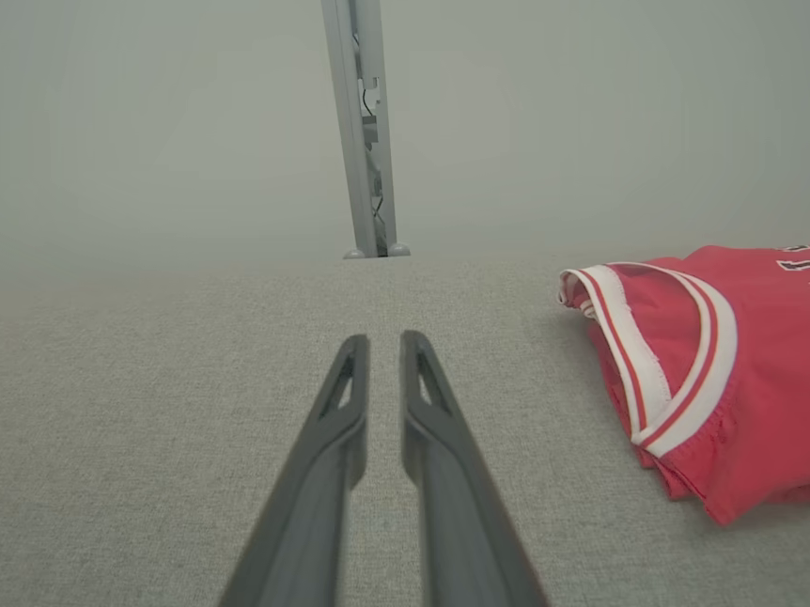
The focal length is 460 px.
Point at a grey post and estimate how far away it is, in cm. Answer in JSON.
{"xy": [351, 121], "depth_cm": 68.6}
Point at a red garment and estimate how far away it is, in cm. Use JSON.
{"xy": [774, 382], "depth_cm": 21.4}
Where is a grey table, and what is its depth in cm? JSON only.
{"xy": [13, 418], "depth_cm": 30.4}
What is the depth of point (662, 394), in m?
0.24
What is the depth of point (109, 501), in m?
0.24
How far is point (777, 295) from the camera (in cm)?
25.6
